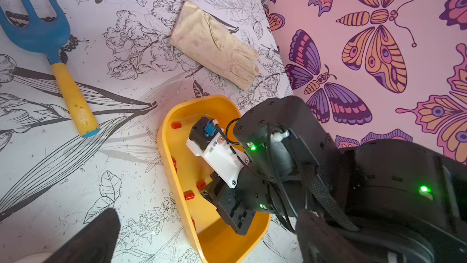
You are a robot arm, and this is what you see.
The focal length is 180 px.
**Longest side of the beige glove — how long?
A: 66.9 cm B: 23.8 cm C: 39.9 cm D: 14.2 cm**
B: 23.8 cm

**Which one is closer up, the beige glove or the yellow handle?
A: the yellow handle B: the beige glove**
A: the yellow handle

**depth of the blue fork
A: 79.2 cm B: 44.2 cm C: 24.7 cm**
C: 24.7 cm

